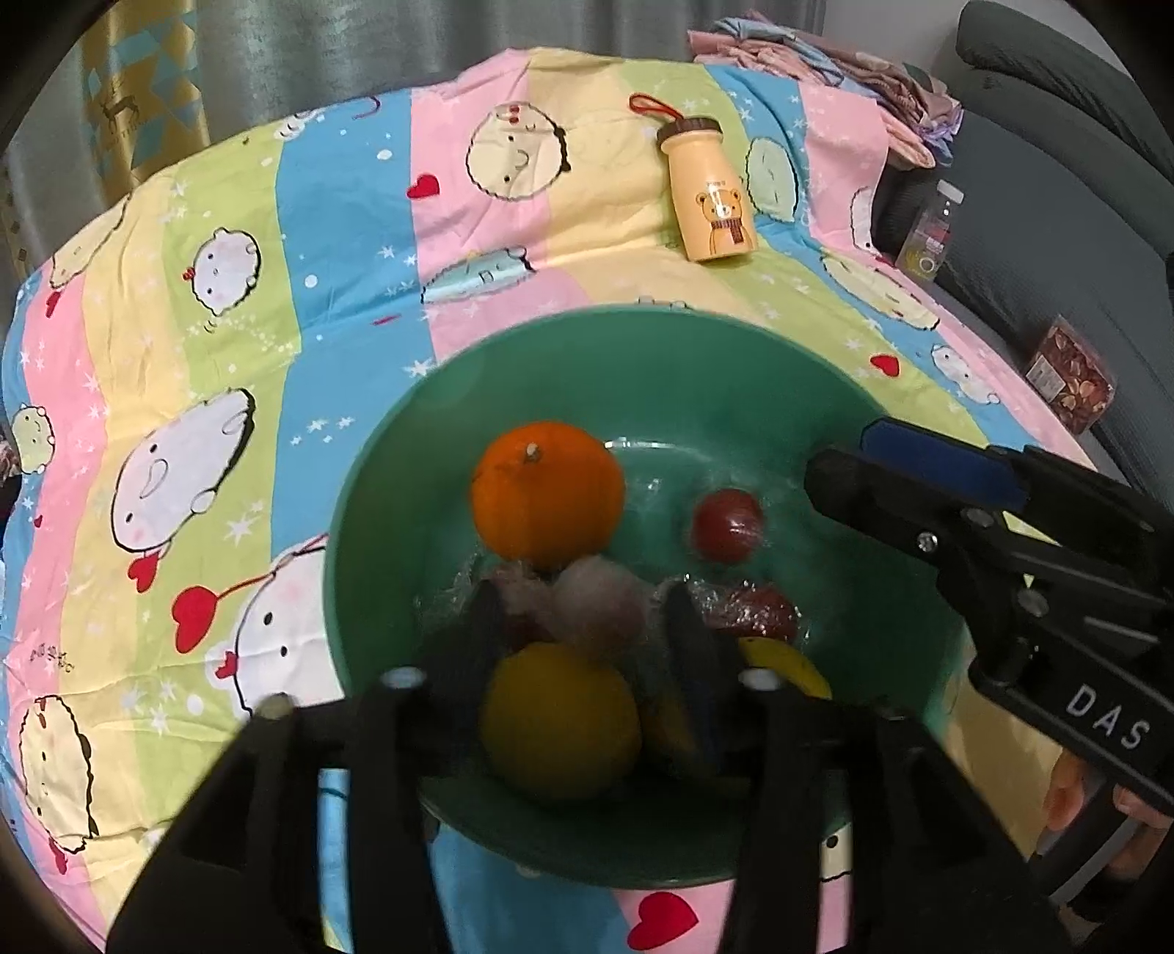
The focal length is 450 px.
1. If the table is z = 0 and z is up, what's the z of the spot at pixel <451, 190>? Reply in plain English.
Its height is 80 mm.
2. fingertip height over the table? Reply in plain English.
The tips are 54 mm up.
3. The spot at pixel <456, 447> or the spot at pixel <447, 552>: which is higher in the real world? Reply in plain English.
It's the spot at pixel <456, 447>.
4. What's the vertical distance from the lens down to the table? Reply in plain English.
It's 179 mm up.
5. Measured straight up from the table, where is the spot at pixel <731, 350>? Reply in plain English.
It's 65 mm up.
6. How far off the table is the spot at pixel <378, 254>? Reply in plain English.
Its height is 39 mm.
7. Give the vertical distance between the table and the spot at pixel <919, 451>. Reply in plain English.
It's 97 mm up.
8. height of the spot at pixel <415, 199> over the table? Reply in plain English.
Its height is 79 mm.
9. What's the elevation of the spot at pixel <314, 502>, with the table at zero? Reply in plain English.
It's 0 mm up.
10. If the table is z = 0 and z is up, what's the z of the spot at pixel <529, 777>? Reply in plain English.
It's 40 mm up.
